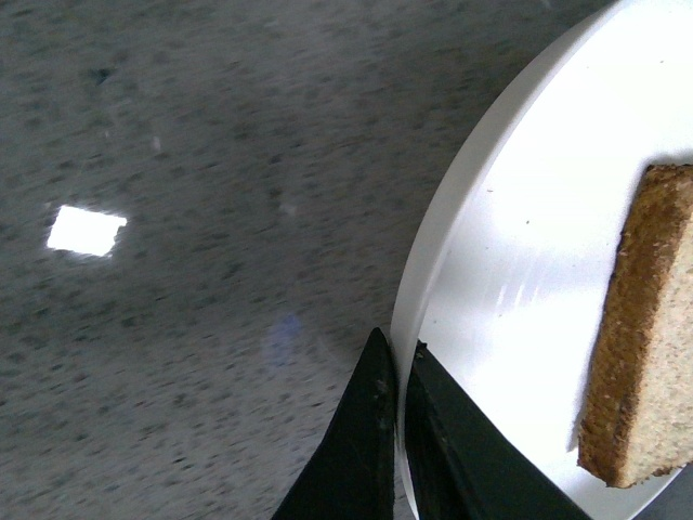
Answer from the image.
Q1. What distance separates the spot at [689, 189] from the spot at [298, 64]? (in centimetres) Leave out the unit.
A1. 11.6

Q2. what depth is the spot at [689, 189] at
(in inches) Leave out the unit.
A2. 4.8

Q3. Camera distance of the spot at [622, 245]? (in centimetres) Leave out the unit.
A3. 13.6

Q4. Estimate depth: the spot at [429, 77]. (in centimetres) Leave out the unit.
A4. 13.1

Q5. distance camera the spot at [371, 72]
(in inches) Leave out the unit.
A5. 4.9

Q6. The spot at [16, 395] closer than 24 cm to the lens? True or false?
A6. true

